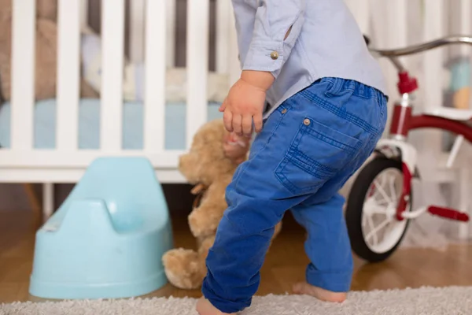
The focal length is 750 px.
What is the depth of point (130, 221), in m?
1.50
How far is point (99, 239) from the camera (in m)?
1.33
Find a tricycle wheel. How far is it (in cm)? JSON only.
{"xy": [376, 210], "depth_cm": 162.8}
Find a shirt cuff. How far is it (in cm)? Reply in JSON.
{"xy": [264, 57], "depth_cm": 109.5}
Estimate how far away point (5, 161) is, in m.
1.66
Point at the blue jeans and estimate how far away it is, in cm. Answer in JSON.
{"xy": [296, 187], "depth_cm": 115.1}
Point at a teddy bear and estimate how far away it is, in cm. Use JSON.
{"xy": [206, 202], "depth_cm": 139.4}
